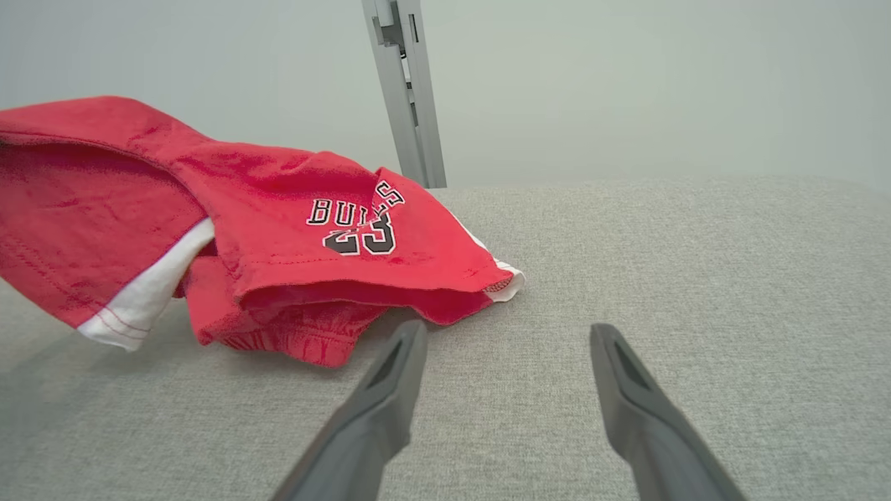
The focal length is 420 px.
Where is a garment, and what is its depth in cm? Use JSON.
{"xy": [100, 195], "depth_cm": 20.2}
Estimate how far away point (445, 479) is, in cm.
17.2
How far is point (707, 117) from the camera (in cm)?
62.8
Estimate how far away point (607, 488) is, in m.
0.165
